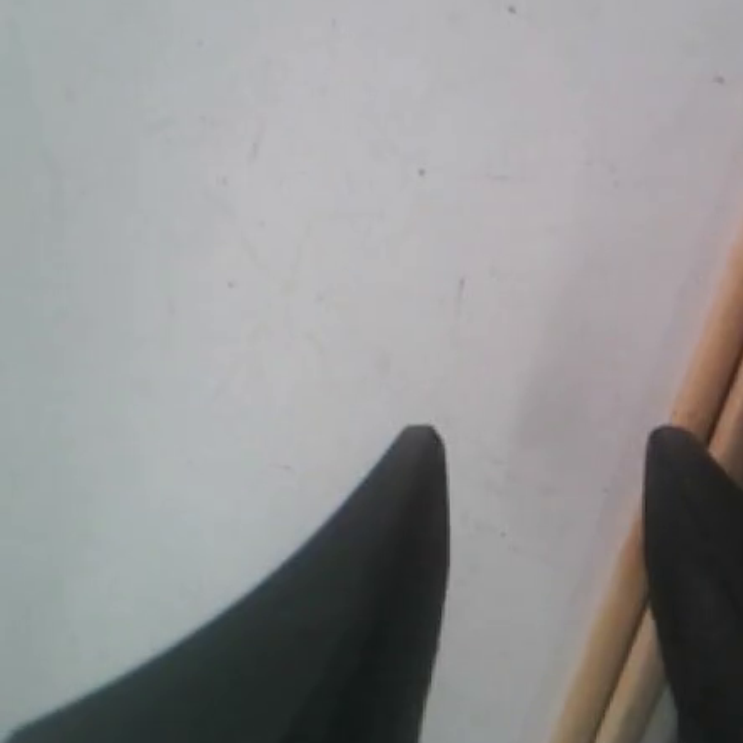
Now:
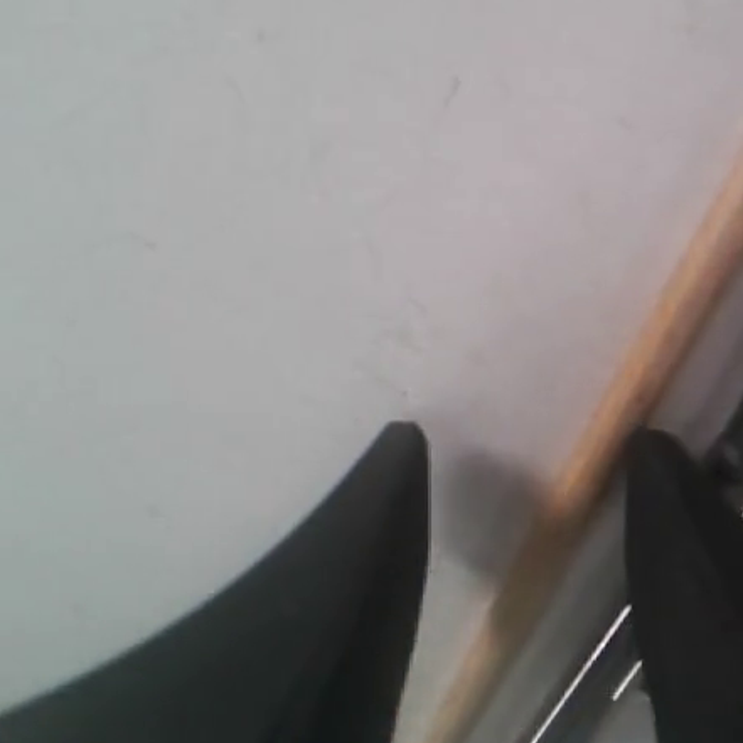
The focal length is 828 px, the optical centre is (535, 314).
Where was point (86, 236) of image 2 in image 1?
[233, 471]
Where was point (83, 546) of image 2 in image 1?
hidden
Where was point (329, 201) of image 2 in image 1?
[394, 395]
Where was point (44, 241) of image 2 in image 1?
[206, 483]
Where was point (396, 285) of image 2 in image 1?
[460, 447]
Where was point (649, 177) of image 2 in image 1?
[630, 306]
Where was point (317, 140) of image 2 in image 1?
[374, 352]
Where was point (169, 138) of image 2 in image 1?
[273, 383]
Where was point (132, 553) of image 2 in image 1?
hidden
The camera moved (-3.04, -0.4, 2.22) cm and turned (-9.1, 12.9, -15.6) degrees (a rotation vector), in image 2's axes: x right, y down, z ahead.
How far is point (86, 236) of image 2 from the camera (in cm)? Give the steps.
In image 1: (233, 471)
Lens distortion: small
Corrected for the turn = (233, 471) rotated by (9.1, -12.9, 15.6) degrees = (-13, 226)
Shift in x = -13 - 86 = -99 px
Pixels from centre = -13 - 535 = -548 px
Depth = (focal length * move right - pixels from centre * move ahead) / shift = (828 * (-3.04) - (-548) * 2.22) / (-99) = (-2517.12 - (-1216.56)) / (-99) = -1300.56 / (-99) = 13.1 cm
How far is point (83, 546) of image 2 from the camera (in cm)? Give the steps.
In image 1: hidden, so can't triangulate
Estimated depth ~ 14.1 cm
